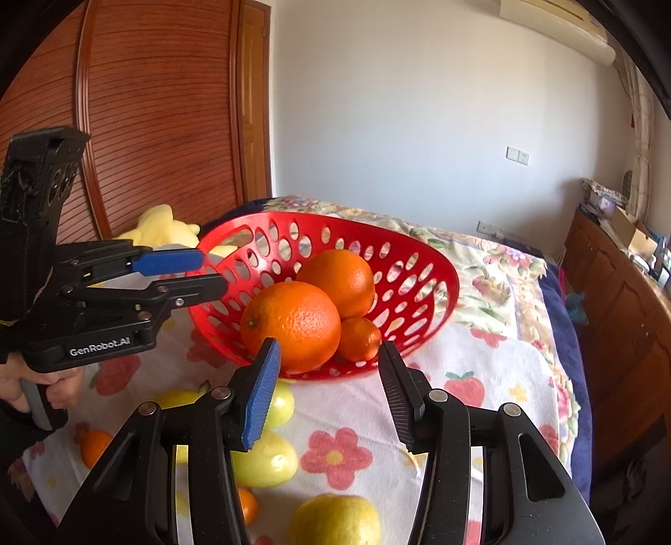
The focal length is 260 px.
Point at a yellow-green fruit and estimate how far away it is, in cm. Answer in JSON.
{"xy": [271, 462], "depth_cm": 13.3}
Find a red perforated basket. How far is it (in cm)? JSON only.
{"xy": [415, 278], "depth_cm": 27.3}
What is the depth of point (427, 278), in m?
0.243
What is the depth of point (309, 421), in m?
0.197
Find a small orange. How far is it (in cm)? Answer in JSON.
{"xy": [341, 273], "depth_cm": 24.9}
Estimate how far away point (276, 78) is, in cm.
162.3
